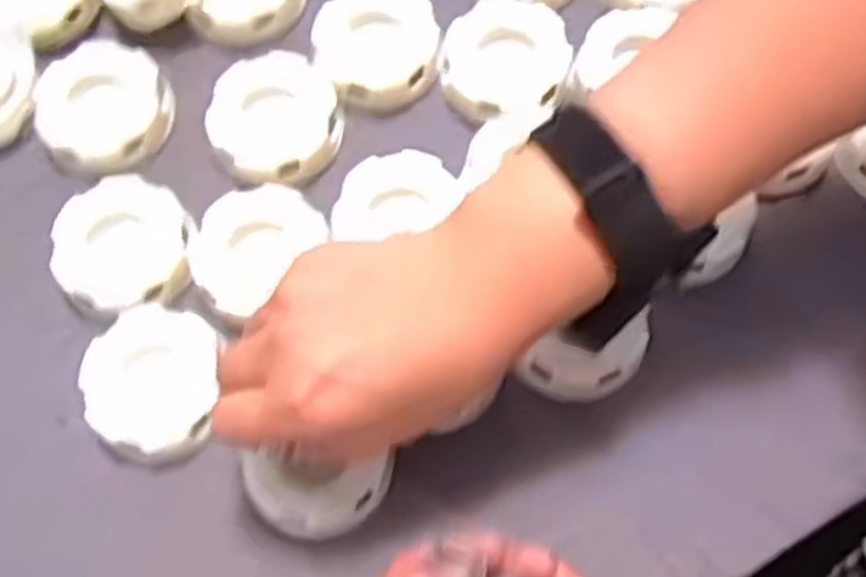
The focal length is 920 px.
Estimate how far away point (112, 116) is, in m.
0.442
